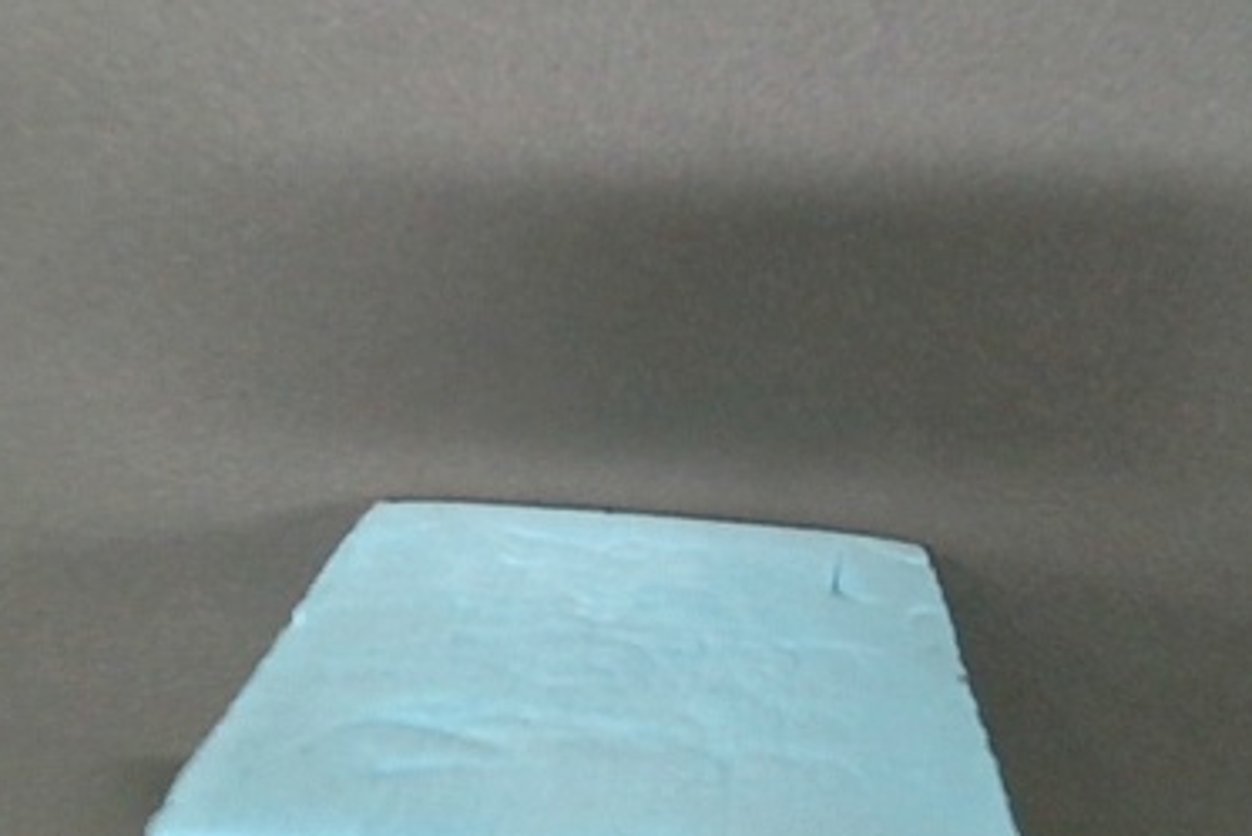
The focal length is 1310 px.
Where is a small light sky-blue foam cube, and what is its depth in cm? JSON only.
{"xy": [592, 777], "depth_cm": 10.0}
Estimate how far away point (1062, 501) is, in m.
0.140
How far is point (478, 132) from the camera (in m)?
0.131
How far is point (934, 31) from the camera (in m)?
0.128
